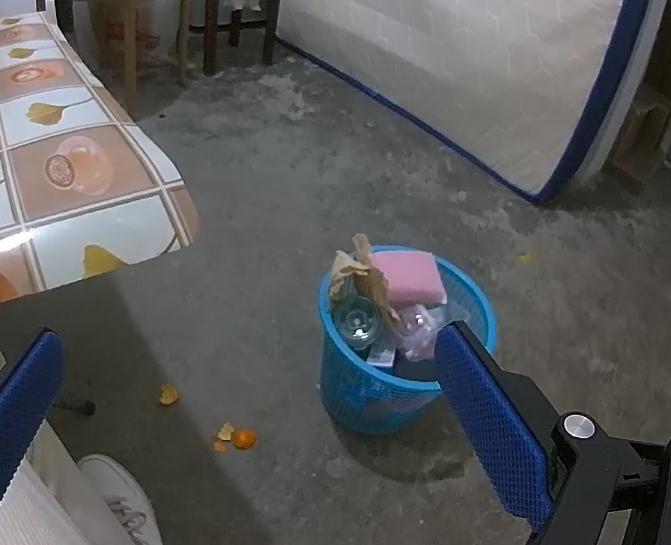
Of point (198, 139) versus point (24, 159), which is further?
point (198, 139)

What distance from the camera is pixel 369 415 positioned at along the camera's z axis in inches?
24.69

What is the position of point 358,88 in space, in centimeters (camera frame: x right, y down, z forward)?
(9.9, -67.4, 162.3)

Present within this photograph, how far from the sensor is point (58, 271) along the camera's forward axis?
0.720ft

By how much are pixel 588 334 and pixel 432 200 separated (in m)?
0.531

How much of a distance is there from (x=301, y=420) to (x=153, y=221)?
1.651ft

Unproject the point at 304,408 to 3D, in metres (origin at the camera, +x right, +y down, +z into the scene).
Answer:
(-0.044, 0.214, 0.708)

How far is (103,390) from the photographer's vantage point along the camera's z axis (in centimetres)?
63.4

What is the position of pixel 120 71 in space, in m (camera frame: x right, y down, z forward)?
(-0.733, -0.691, 1.365)

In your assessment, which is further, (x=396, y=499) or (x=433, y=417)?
(x=433, y=417)

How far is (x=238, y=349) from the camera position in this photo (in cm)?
75.3

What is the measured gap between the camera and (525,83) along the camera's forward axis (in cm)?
116.3

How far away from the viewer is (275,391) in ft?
2.348

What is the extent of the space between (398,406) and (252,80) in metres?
1.308

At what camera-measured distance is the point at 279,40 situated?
6.013 feet

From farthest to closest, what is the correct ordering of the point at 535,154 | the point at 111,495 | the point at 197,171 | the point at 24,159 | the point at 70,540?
1. the point at 535,154
2. the point at 197,171
3. the point at 111,495
4. the point at 24,159
5. the point at 70,540

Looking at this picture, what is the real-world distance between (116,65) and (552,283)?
60.54 inches

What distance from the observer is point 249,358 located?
0.747 metres

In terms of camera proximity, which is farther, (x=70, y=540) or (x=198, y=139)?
(x=198, y=139)

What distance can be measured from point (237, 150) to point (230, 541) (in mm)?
946

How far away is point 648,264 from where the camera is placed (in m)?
1.233

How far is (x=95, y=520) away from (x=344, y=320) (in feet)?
1.230

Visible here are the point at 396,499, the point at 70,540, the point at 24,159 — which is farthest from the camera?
the point at 396,499
